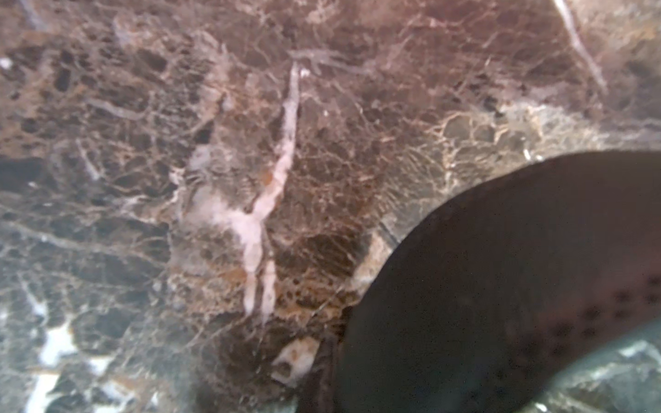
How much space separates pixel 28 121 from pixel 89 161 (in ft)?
0.051

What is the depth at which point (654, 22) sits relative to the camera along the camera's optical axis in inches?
3.04

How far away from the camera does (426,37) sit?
7.7cm

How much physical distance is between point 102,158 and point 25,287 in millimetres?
36

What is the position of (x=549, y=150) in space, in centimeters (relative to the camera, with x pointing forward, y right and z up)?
(8.4, 6.2, 1.5)

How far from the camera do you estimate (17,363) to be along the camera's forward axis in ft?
0.287

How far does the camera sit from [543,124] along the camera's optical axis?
8.2 centimetres

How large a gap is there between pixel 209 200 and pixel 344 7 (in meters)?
0.057

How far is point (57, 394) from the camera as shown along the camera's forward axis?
8.9 centimetres

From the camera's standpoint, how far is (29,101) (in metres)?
0.077

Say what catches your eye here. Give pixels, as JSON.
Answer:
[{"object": "long black flexible belt", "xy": [537, 289]}]

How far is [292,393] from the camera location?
3.50 inches

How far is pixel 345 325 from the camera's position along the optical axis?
0.285 ft

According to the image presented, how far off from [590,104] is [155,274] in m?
0.125

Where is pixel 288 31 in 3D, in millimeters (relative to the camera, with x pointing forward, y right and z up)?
(76, -10, 41)
